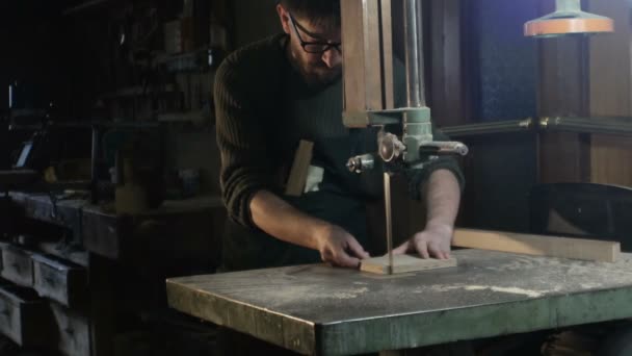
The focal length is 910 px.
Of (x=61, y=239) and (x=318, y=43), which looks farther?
(x=61, y=239)

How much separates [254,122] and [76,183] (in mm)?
2664

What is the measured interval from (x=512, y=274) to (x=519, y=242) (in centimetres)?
29

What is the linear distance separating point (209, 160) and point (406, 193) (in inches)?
71.7

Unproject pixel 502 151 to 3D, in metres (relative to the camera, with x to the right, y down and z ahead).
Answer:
(0.60, -0.08, 2.93)

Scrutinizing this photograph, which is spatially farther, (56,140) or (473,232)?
(56,140)

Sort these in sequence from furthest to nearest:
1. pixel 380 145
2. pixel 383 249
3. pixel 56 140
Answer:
pixel 56 140 > pixel 383 249 > pixel 380 145

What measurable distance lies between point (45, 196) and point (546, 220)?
114 inches

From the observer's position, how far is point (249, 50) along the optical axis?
2.37 metres

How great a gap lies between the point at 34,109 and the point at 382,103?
175 inches

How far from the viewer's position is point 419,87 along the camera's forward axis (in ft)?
5.67

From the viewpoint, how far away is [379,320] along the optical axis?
53.1 inches

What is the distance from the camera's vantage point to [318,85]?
235 centimetres

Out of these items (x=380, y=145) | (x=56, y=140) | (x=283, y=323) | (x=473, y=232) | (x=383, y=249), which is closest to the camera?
(x=283, y=323)

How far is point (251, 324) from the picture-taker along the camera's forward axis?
59.0 inches

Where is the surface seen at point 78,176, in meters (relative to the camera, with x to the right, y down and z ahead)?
(-1.36, -0.01, 5.21)

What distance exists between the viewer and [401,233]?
335 cm

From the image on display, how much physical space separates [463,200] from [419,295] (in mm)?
1571

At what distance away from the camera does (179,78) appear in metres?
5.22

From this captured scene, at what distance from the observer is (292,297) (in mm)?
1552

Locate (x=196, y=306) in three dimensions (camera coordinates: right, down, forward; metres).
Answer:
(-0.22, 0.23, 1.67)

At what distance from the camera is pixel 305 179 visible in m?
2.28

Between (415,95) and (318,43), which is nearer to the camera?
(415,95)
